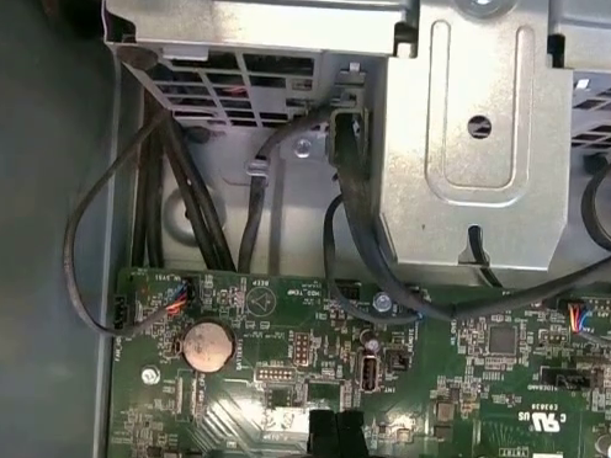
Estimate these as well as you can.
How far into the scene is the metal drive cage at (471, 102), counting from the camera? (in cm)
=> 12.4 cm
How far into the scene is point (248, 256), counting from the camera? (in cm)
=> 21.5 cm
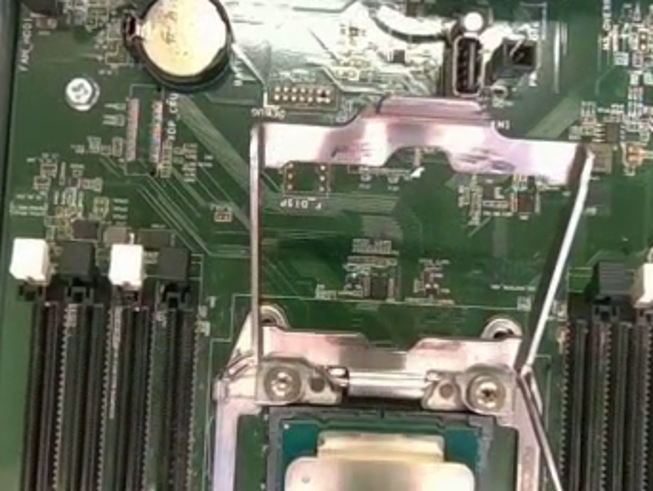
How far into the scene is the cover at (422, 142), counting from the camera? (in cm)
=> 17.0 cm
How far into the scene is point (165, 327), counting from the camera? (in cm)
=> 17.5 cm
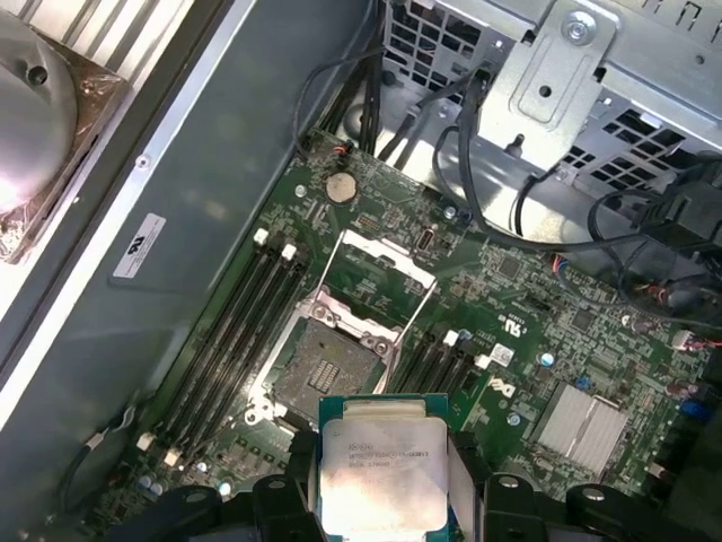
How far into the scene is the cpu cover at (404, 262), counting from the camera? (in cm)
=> 29.6 cm
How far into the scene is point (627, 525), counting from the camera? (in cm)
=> 9.5 cm
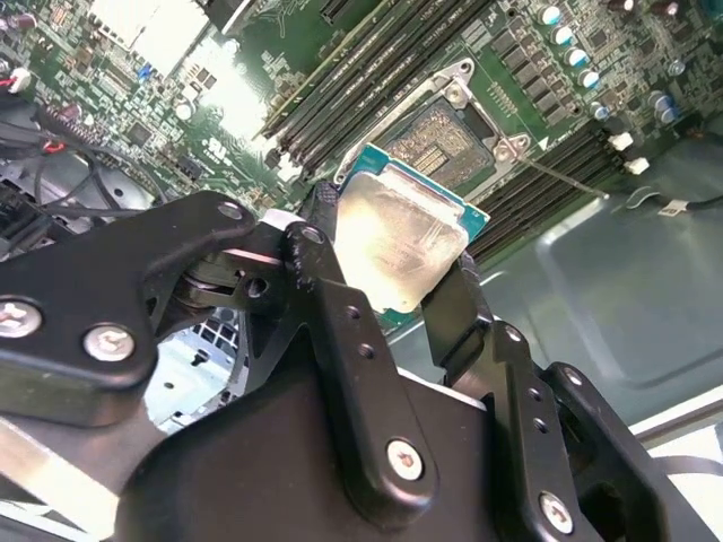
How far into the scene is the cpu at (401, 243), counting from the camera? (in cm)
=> 14.2 cm
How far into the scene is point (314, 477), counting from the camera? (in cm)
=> 6.1 cm
